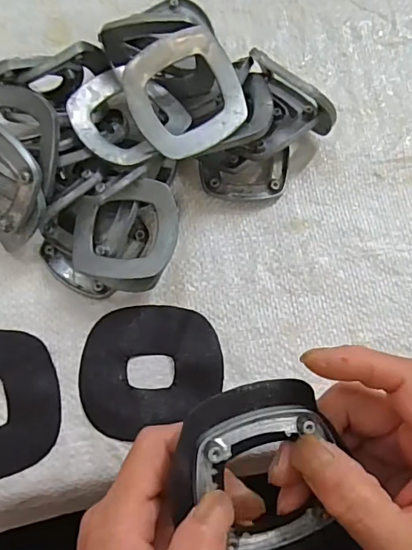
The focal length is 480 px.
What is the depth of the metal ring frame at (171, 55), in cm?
25.9
